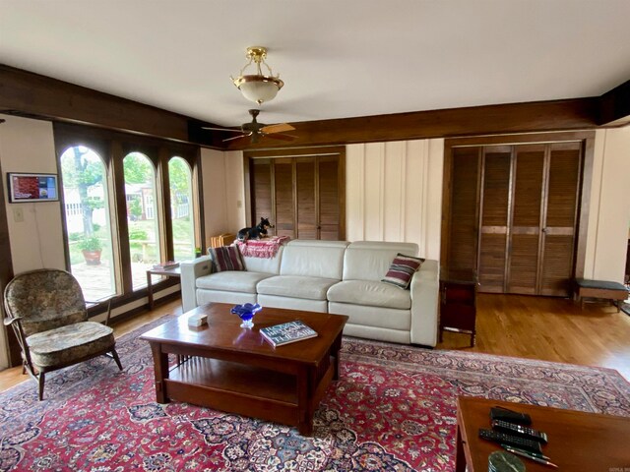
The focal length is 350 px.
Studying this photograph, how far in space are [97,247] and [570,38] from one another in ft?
15.4

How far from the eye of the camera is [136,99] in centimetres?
384

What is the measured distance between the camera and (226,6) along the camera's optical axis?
1.92 m

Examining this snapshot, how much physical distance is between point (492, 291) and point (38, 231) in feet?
17.7

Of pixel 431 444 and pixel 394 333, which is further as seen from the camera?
pixel 394 333

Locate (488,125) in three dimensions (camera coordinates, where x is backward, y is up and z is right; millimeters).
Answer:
(-4258, 1345, 2110)

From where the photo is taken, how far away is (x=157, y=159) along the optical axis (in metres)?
4.70

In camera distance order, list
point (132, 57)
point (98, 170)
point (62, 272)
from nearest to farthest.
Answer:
point (132, 57) → point (62, 272) → point (98, 170)

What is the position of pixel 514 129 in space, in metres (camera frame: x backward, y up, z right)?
(-4.18, 1.27, 2.38)

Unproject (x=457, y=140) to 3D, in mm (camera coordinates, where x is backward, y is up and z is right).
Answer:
(-4691, 1284, 1904)

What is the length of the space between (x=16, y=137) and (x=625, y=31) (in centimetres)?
467

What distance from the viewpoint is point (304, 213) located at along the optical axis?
5680 mm

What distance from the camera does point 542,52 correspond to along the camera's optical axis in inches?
102

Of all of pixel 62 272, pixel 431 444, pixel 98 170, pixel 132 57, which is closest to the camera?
pixel 431 444

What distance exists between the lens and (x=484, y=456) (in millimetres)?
1323

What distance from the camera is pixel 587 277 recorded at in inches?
176

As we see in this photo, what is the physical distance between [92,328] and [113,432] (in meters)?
1.07

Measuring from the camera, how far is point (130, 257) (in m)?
4.30

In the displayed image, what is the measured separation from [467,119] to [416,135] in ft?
2.03

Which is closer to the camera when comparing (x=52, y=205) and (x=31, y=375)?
(x=31, y=375)

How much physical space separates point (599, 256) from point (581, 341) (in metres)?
1.63

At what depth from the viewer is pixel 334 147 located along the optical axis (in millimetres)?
5297

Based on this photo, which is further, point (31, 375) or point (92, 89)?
point (92, 89)
